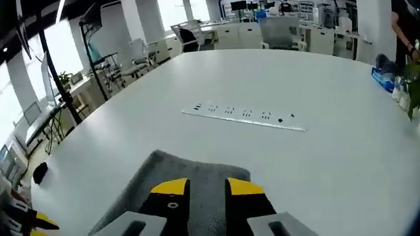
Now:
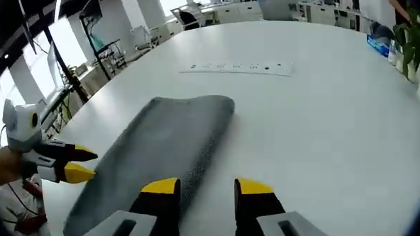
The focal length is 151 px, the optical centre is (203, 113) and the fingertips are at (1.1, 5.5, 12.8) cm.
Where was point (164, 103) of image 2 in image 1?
[167, 162]
